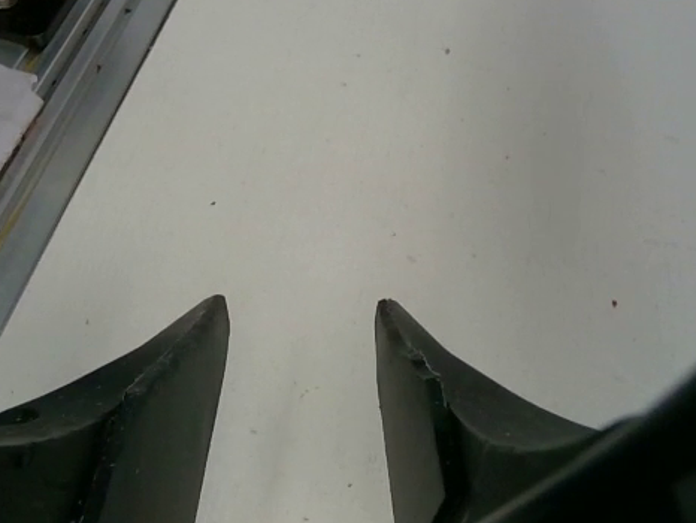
Question: Give an estimate of the distance between pixel x=39, y=195 and pixel x=560, y=79.
A) 170.2cm
B) 106.0cm
C) 41.1cm
D) 66.0cm
Answer: C) 41.1cm

Question: Give an estimate of the distance between pixel x=535, y=15 and pixel x=631, y=193.
A) 19.1cm
B) 88.7cm
C) 41.1cm
D) 191.3cm
Answer: A) 19.1cm

Question: Give an estimate of the distance between pixel x=417, y=94 and pixel x=70, y=45.
A) 16.7cm
B) 36.5cm
C) 24.7cm
Answer: C) 24.7cm

Question: Is pixel x=631, y=193 nearer the camera than pixel x=226, y=108 is?
A) Yes
B) No
Answer: B) No

Question: what is distance of pixel x=535, y=15 to the camera
A) 28.8cm
B) 52.8cm
Answer: B) 52.8cm

Question: Is pixel x=39, y=195 nearer the camera than pixel x=560, y=79 is?
A) No
B) Yes
Answer: B) Yes

